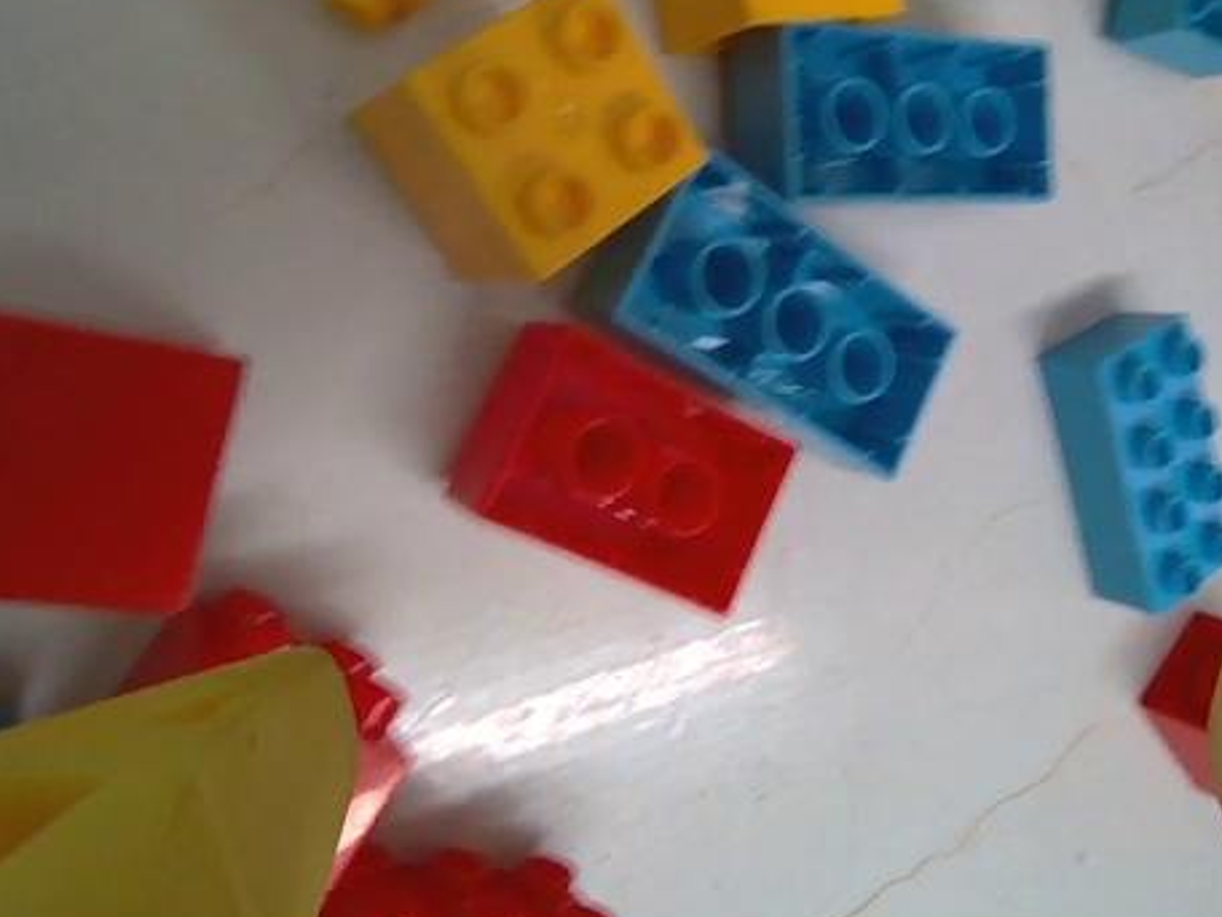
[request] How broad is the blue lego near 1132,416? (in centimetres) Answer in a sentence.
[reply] The breadth of the blue lego near 1132,416 is about 3.4 cm.
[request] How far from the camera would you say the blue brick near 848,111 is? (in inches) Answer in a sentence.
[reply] The blue brick near 848,111 is at a depth of 7.5 in.
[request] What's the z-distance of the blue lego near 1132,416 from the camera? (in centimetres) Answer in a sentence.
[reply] Relative to the camera, the blue lego near 1132,416 sits at a depth of 23.3 cm.
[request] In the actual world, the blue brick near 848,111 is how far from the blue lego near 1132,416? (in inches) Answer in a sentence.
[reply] The direct distance between the blue brick near 848,111 and the blue lego near 1132,416 works out to 3.9 in.
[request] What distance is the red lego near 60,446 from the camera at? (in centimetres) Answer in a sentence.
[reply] The range from the camera to the red lego near 60,446 is 11.9 cm.
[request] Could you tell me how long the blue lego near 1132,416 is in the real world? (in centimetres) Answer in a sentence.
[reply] The estimate for the length of the blue lego near 1132,416 is 6.7 cm.
